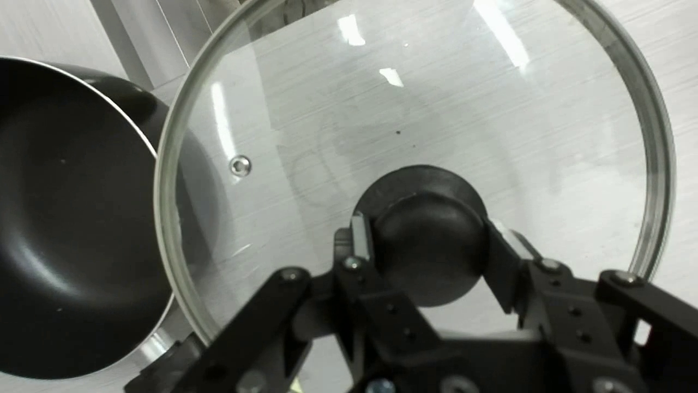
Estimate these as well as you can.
The distance from the camera to the lid seen at (306, 109) is 36.4cm.
From where the picture was taken, the surface at (106, 191) is about 37.3cm away.
Along the camera's viewing axis, the surface at (547, 245) is 37.1cm out.
The surface at (486, 168) has a depth from the camera of 36.2cm.
Seen from the camera, the surface at (128, 186) lies at a depth of 37.1cm.
